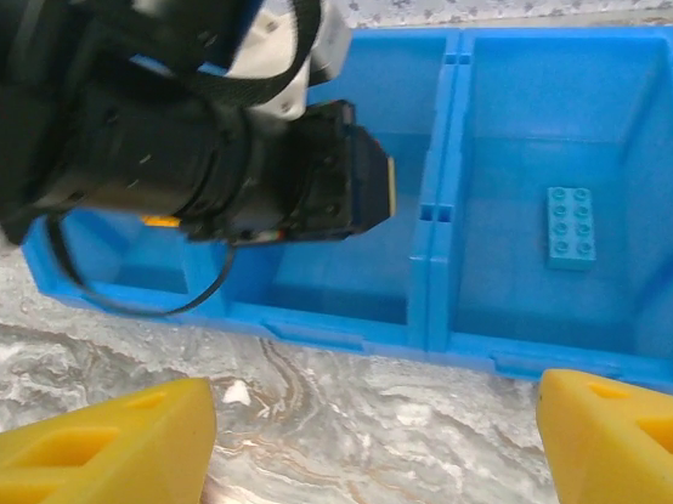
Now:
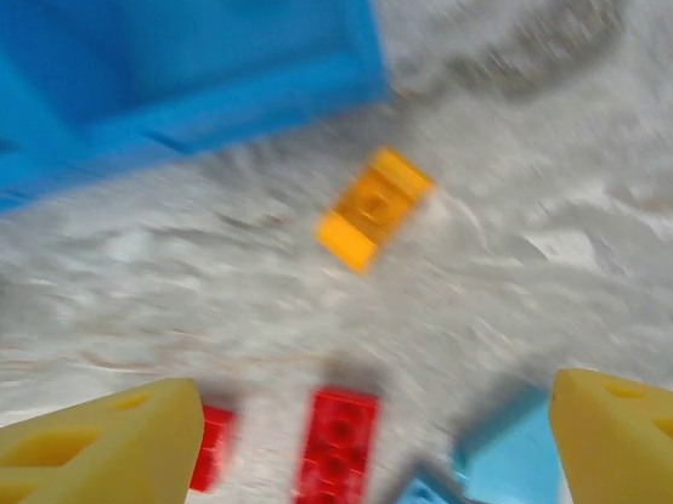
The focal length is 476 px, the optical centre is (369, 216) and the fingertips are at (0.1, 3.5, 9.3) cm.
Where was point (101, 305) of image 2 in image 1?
[375, 451]
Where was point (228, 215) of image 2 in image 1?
[502, 430]
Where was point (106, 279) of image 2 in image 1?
[385, 432]
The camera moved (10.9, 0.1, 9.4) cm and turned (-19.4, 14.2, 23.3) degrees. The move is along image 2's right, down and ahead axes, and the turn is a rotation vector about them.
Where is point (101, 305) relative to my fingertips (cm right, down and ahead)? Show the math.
Match in image 1: (375, 451)
Lens distortion: small
Corrected for the turn = (375, 451) rotated by (19.4, -14.2, -23.3) degrees = (317, 281)
Parallax in x = 317 - 101 = 216 px
Pixels from centre = 317 - 369 = -52 px
Depth = (focal length · move right - pixels from centre · move ahead) / parallax = (476 · 10.9 - (-52) · 9.4) / 216 = (5188.4 - (-488.8)) / 216 = 5677.2 / 216 = 26.3 cm
Right of the camera ≈ -15.0 cm
Down from the camera ≈ 5.0 cm
From the fingertips = (right, down, depth) - fingertips = (-15.0, 5.0, 26.3) - (0.1, 3.5, 9.3) = (-15.1, 1.5, 17.0) cm
Between the fingers? no
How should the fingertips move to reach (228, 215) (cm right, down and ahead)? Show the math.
Match in image 1: (502, 430)
Lens distortion: small
Corrected for the turn = (502, 430) rotated by (19.4, -14.2, -23.3) degrees = (412, 216)
Parallax in x = 412 - 228 = 184 px
Pixels from centre = 412 - 369 = 43 px
Depth = (focal length · move right - pixels from centre · move ahead) / parallax = (476 · 10.9 - 43 · 9.4) / 184 = (5188.4 - 404.2) / 184 = 4784.2 / 184 = 26.0 cm
Right of the camera = (x - centre x) · depth / focal length = (228 - 369) · 26.0 / 476 = -7.7 cm
Down from the camera = (y - centre y) · depth / focal length = (215 - 216) · 26.0 / 476 = -0.1 cm
From the fingertips = (right, down, depth) - fingertips = (-7.7, -0.1, 26.0) - (0.1, 3.5, 9.3) = (-7.8, -3.6, 16.7) cm
Between the fingers? no
